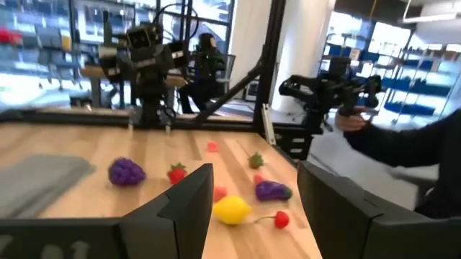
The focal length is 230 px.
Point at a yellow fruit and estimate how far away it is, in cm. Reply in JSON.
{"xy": [231, 208], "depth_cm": 35.9}
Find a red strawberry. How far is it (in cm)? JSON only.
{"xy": [176, 173], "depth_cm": 44.8}
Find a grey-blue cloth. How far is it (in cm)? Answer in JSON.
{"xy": [39, 178], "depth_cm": 38.1}
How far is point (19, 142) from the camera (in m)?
0.522
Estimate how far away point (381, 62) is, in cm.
409.1
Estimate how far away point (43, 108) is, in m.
0.718
